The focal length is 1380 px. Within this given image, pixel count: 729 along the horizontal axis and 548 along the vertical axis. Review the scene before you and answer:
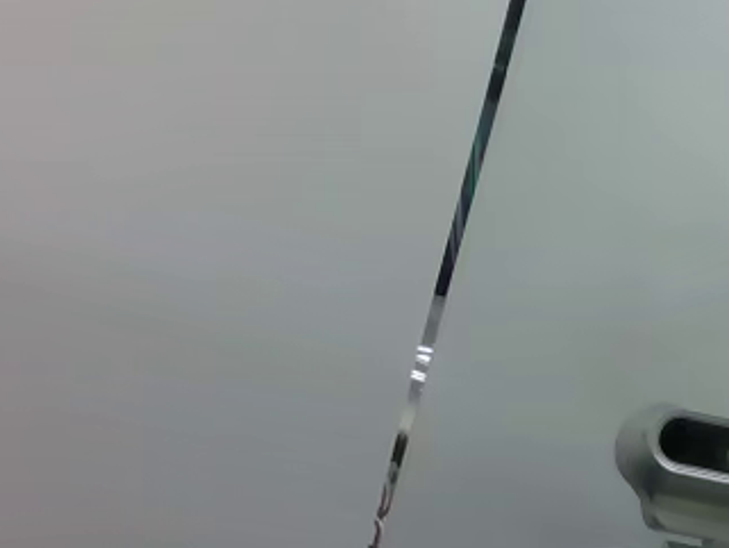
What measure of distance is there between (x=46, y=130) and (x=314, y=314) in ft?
0.680

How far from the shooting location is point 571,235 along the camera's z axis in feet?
4.711

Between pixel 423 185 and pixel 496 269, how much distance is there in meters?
0.506

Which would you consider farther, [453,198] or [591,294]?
[591,294]

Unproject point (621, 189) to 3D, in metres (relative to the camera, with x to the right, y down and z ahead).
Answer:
(0.270, -0.089, 1.445)

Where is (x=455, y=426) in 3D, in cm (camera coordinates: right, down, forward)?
(9.2, 15.6, 140.6)

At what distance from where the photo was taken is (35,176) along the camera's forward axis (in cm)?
92.2

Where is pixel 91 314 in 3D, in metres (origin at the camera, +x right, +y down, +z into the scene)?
(-0.176, 0.027, 0.921)

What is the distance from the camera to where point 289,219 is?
36.57 inches

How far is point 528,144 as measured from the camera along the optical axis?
1.443 meters

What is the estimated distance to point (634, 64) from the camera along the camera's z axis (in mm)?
1465

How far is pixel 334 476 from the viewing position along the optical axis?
92.5 centimetres

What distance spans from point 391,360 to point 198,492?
15.3 centimetres

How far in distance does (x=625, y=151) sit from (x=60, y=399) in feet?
2.434

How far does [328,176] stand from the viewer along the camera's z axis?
0.931 m

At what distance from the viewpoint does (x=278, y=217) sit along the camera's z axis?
92.9cm

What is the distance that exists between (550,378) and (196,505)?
590 mm

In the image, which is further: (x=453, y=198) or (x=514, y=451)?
(x=514, y=451)

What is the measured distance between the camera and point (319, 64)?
3.061 feet

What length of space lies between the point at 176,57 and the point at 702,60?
730 mm

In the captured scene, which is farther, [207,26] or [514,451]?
[514,451]
